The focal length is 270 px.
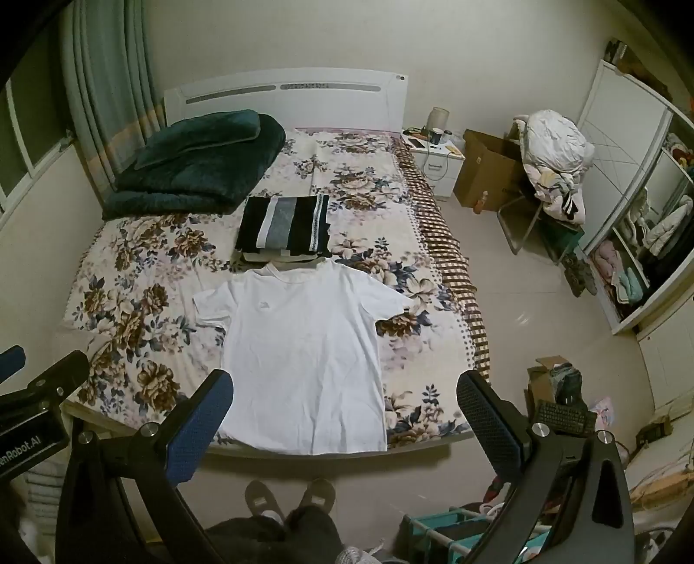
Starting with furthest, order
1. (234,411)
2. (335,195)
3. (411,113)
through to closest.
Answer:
(411,113) > (335,195) > (234,411)

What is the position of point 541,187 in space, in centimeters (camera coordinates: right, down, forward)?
(129.9, -70.5, 128.7)

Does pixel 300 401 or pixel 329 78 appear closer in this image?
pixel 300 401

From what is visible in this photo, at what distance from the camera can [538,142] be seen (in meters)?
1.20

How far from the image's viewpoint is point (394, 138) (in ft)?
5.32

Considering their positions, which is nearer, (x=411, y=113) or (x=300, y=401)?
(x=300, y=401)

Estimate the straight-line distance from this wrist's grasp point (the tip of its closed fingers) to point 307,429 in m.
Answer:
0.59

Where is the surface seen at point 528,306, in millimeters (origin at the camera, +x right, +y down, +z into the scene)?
(1292, 84, 1539)

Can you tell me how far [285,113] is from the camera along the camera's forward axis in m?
1.55

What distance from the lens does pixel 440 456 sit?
0.97m

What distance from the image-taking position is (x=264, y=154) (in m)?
1.14

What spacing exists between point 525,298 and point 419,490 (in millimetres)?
1439

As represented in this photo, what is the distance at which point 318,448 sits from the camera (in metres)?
0.60

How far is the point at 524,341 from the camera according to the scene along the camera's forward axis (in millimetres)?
1378

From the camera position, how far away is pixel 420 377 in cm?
71.5

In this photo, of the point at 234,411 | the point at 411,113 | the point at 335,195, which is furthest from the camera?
the point at 411,113

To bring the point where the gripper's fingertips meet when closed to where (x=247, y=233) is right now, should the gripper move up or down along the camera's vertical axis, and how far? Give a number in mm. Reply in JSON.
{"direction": "up", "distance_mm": 230}

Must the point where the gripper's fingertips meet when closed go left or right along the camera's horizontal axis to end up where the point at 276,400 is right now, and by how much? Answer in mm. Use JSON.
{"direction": "left", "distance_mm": 179}

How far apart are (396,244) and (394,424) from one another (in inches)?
24.66

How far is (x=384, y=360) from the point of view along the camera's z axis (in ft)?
2.38

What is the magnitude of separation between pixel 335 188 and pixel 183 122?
0.97m

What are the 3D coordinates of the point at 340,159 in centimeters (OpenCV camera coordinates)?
(-1.6, -75.0, 133.8)

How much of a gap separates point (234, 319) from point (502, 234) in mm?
2128

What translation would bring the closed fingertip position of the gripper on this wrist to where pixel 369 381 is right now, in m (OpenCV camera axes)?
(0.068, 0.197, 0.565)

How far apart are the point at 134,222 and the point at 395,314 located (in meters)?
1.22

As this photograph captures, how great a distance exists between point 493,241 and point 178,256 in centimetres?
210.1

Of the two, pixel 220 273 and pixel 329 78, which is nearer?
pixel 220 273
